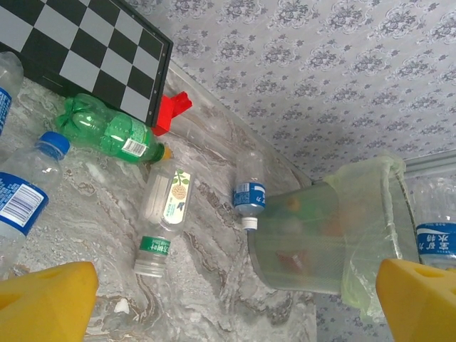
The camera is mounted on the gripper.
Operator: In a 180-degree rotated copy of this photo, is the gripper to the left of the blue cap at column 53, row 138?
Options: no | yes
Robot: yes
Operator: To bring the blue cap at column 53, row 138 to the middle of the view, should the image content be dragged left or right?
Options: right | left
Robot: right
